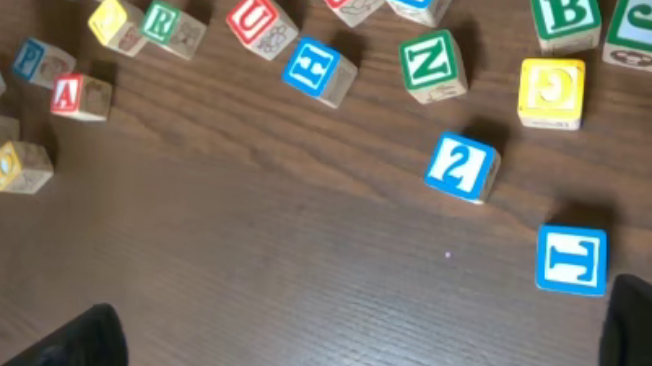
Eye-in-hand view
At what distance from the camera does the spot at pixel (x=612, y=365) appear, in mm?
95
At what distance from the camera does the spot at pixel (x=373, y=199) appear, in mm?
322
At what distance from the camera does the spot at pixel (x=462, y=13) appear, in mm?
309
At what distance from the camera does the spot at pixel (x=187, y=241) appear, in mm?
377
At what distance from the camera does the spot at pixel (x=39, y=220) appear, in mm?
442
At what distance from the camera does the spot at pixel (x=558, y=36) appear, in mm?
257
